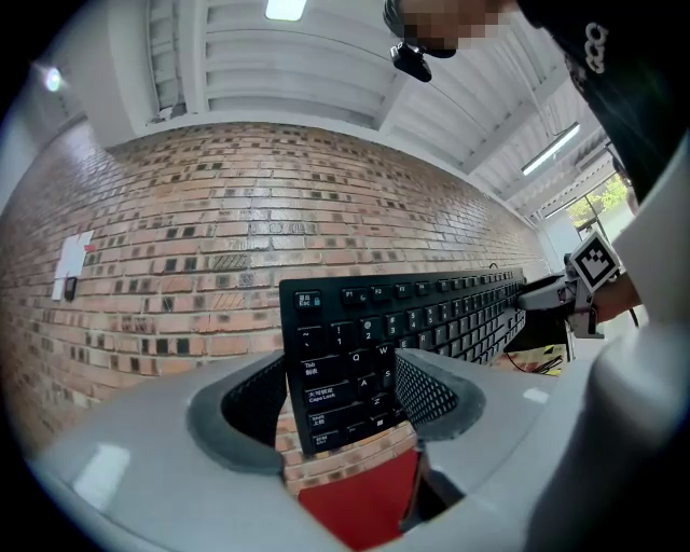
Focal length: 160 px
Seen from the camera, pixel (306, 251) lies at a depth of 21.3 inches.
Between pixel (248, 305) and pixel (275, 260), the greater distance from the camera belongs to pixel (275, 260).
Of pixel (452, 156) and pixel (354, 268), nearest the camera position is pixel (354, 268).
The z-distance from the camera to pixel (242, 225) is 19.4 inches.
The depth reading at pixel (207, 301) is 15.0 inches.
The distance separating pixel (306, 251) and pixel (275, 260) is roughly 4.2 inches.
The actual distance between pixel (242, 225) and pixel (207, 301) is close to 10.6 inches.
